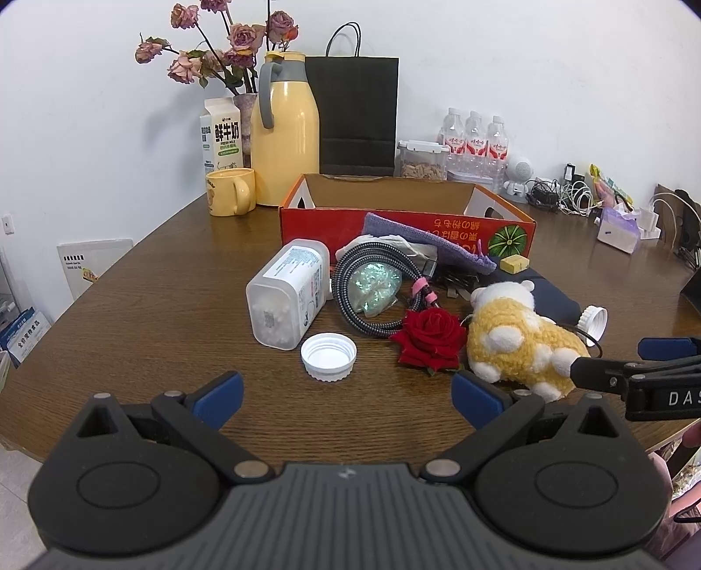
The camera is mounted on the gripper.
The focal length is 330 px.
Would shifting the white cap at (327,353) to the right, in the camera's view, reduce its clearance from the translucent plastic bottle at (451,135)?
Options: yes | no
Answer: yes
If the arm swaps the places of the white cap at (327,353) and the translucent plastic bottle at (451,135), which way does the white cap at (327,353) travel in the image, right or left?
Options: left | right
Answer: right
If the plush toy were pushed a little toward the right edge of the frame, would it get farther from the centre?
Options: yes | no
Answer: yes
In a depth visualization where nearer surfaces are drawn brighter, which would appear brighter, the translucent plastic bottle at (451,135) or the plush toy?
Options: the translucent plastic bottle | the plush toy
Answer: the plush toy
